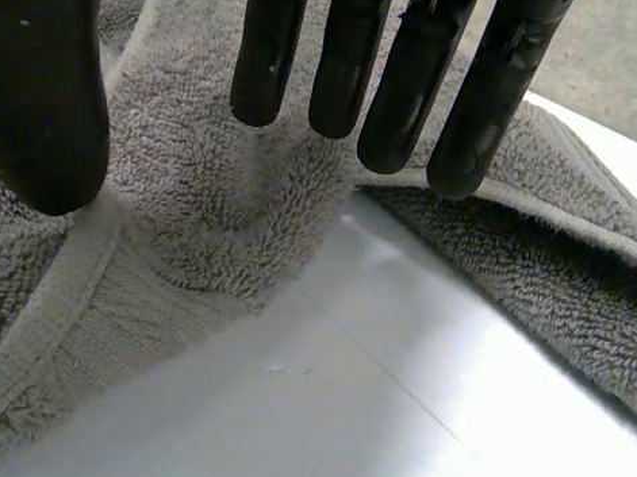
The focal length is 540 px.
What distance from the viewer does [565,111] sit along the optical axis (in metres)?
0.595

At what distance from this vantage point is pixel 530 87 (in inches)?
24.53

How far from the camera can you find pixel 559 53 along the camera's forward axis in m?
0.597

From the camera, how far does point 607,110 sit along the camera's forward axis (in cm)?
57.9
